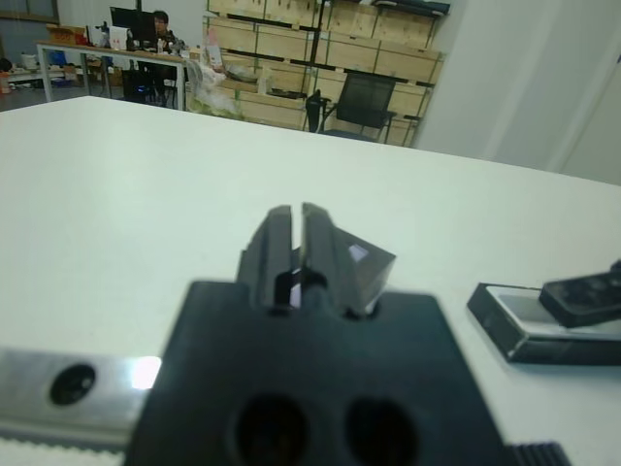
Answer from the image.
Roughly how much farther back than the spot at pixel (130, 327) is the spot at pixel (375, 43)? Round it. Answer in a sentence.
With the spot at pixel (130, 327) set to zero depth, the spot at pixel (375, 43) sits at 1.96 m.

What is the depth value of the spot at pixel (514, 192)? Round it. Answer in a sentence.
The estimated depth of the spot at pixel (514, 192) from the camera is 0.48 m.

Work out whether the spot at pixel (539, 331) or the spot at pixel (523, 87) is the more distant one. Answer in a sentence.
As for the spot at pixel (539, 331) and the spot at pixel (523, 87), the farther away is the spot at pixel (523, 87).

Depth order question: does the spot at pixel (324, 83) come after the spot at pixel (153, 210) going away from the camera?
yep

